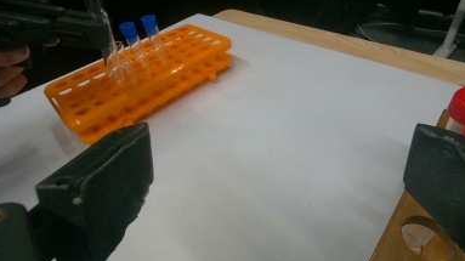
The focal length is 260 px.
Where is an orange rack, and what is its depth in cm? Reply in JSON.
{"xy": [98, 106], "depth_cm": 30.6}
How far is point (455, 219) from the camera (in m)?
0.069
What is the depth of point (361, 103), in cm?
32.8
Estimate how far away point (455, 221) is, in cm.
6.9
